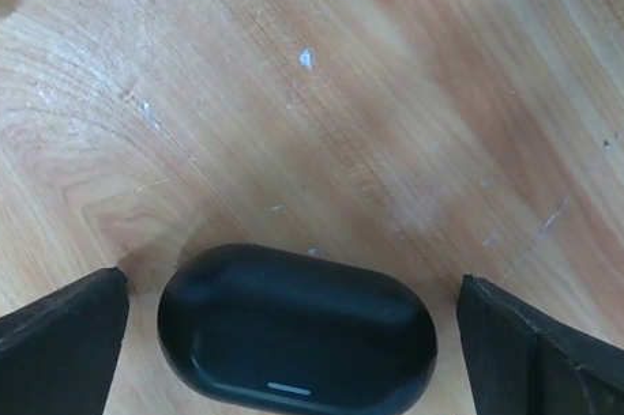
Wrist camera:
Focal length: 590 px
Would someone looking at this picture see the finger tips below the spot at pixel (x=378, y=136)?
yes
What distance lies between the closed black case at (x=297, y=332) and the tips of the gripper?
about 0.021 m
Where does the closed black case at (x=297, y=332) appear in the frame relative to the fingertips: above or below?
below
